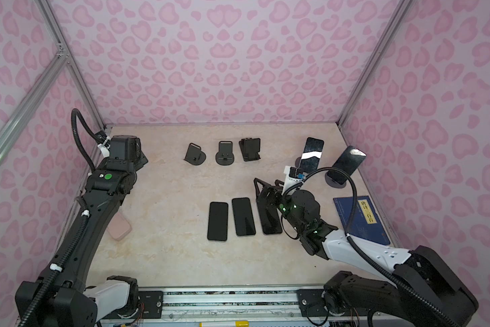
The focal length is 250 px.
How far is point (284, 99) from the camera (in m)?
1.166
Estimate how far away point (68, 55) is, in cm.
94.2
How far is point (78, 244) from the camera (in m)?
0.434
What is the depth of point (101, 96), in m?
1.128
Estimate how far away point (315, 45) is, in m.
0.971
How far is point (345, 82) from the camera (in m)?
1.093
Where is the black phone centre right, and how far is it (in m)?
(243, 215), 0.929 m
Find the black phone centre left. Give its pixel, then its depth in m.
(218, 221), 0.912 m
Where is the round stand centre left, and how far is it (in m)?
(194, 155), 1.049 m
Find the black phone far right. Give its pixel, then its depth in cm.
(348, 161), 94.2 cm
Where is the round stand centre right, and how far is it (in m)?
(224, 156), 1.055 m
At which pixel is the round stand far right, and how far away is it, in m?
(332, 182), 1.026 m
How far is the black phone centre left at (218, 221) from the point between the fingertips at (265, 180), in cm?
23.1
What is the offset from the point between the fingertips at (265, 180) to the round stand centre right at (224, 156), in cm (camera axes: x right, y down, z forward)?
-12.5, -7.1, 20.2
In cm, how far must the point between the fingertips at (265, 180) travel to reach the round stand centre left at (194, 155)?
32.9
